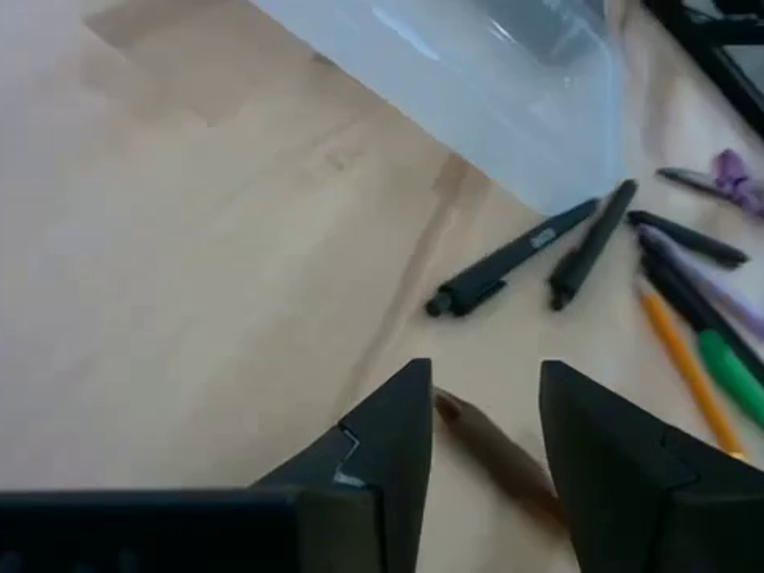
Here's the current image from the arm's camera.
the black pen near <470, 288> depth estimate ... 17.5 centimetres
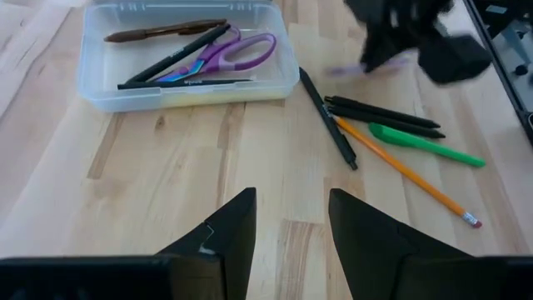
the orange pencil depth estimate ... 28.1 centimetres
